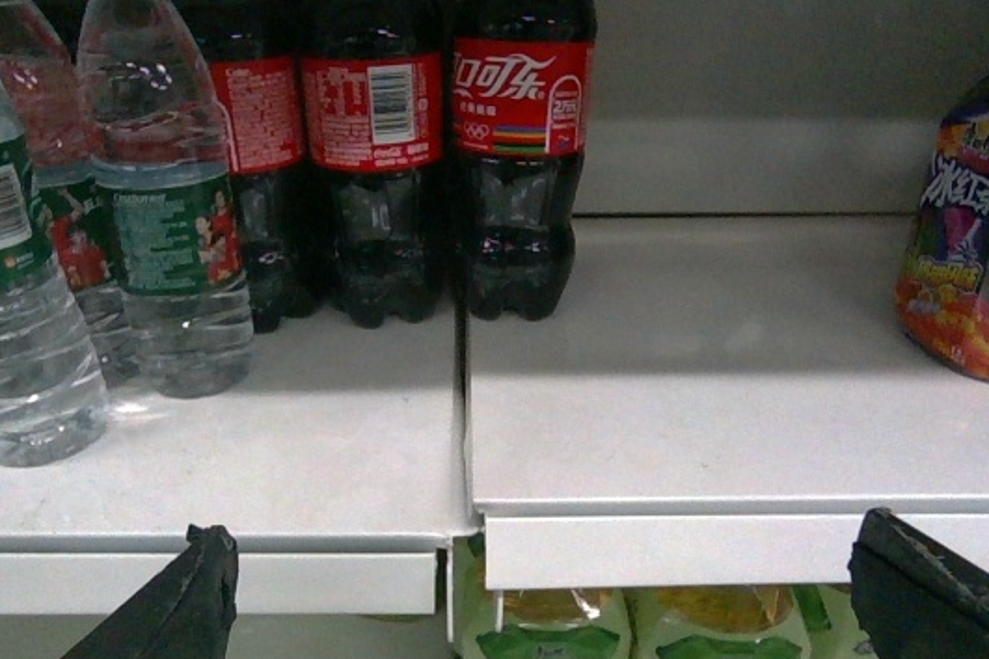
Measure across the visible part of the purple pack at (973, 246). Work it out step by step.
Physical span ≈ 15.1 cm
Edges: (973, 88), (973, 376)
Span in pixels = 376 − 88 = 288 px
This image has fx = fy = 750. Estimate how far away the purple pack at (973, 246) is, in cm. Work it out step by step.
Distance = focal length × physical span ÷ span in pixels = 750 × 15.1 ÷ 288 = 39.3 cm
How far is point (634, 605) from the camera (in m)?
0.429
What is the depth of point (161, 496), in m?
0.337
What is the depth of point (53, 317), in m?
0.330
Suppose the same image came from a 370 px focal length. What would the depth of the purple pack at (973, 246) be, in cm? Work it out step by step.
Distance = focal length × physical span ÷ span in pixels = 370 × 15.1 ÷ 288 = 19.4 cm
